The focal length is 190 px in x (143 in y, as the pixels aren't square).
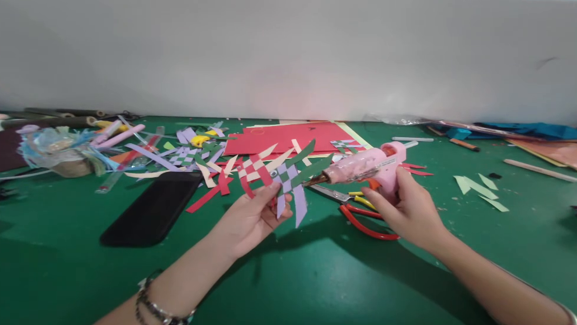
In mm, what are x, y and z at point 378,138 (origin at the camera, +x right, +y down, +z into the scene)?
(267, -95, 537)

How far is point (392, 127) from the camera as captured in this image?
0.600 meters

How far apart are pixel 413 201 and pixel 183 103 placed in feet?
2.578

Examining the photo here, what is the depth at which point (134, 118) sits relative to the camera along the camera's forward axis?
23.55 inches

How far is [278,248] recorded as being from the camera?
0.264 m

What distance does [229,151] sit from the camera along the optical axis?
45.0 centimetres

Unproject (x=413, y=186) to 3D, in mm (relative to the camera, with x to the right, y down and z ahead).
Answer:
(134, 33, 197)

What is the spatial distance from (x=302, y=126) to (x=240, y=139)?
20.3cm

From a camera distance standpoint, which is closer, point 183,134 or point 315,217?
point 315,217

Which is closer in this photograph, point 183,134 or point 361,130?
point 183,134

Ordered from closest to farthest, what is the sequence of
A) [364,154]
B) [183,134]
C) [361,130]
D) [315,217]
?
1. [364,154]
2. [315,217]
3. [183,134]
4. [361,130]

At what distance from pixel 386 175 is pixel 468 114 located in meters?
0.663

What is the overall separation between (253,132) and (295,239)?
1.295 feet

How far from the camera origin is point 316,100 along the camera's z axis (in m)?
0.601

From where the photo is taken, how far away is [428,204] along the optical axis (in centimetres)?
19.3

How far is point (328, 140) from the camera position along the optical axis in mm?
506

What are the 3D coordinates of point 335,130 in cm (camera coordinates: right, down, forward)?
(14.6, -13.2, 56.5)

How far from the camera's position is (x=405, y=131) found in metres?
0.571

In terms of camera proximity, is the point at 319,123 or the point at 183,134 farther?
the point at 319,123

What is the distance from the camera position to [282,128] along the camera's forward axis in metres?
0.572

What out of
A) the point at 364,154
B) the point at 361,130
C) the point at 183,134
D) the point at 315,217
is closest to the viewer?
the point at 364,154

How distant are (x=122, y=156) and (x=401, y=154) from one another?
53.4 cm

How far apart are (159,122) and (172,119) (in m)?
0.037
